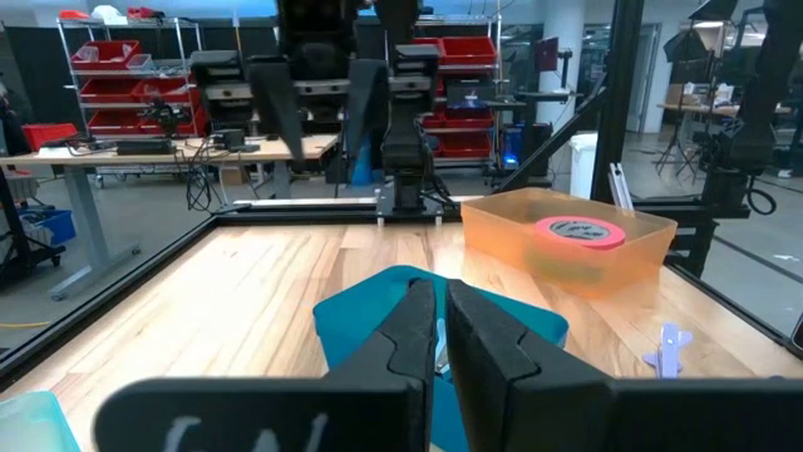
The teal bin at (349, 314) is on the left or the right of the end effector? left
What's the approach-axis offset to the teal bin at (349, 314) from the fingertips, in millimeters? Approx. 228 mm.
